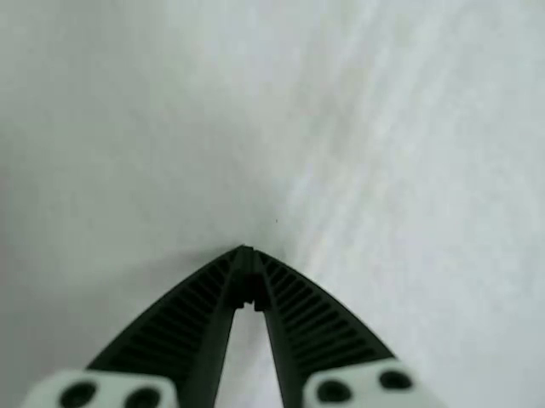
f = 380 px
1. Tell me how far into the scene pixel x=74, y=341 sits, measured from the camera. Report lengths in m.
Close to 0.13 m.
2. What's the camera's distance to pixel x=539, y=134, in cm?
I'd say 11 cm.
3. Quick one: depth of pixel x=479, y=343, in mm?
Maybe 123 mm.
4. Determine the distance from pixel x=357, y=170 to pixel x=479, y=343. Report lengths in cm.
Around 7 cm.
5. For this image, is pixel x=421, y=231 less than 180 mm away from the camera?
Yes
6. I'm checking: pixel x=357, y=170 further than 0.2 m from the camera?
No
